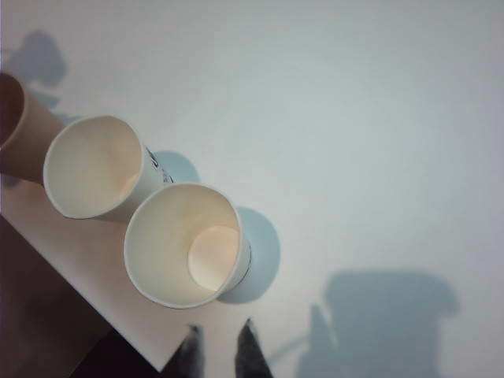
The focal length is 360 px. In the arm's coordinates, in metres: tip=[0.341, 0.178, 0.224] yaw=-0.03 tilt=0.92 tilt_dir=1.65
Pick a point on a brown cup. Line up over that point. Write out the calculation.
Brown cup: pixel (28, 126)
Spot straight below the gripper: (282, 325)
Gap right in the image ≈ -0.178 m
Gap up in the image ≈ 0.133 m
Image right, in the arm's axes = (cos(yaw), sin(yaw)) = (cos(-0.03), sin(-0.03)) = (1.000, -0.030)
Image up, in the arm's axes = (-sin(yaw), cos(yaw)) = (0.030, 1.000)
Move = gap right × image right + gap up × image up = -0.178 × (1.000, -0.030) + 0.133 × (0.030, 1.000) = (-0.174, 0.138) m
New position = tip + move = (0.341, 0.178) + (-0.174, 0.138) = (0.167, 0.316) m
Distance to move = √((-0.174)² + 0.138²) = 0.222 m
Lined up already (within 0.02 m)? 0.222 ≥ 0.02, so no
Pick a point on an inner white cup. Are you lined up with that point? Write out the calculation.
Inner white cup: pixel (187, 247)
Spot straight below the gripper: (282, 325)
Gap right in the image ≈ -0.079 m
Gap up in the image ≈ 0.059 m
Image right, in the arm's axes = (cos(yaw), sin(yaw)) = (cos(-0.03), sin(-0.03)) = (1.000, -0.030)
Image up, in the arm's axes = (-sin(yaw), cos(yaw)) = (0.030, 1.000)
Move = gap right × image right + gap up × image up = -0.079 × (1.000, -0.030) + 0.059 × (0.030, 1.000) = (-0.077, 0.061) m
New position = tip + move = (0.341, 0.178) + (-0.077, 0.061) = (0.264, 0.239) m
Distance to move = √((-0.077)² + 0.061²) = 0.098 m
Lined up (within 0.02 m)? 0.098 ≥ 0.02, so no
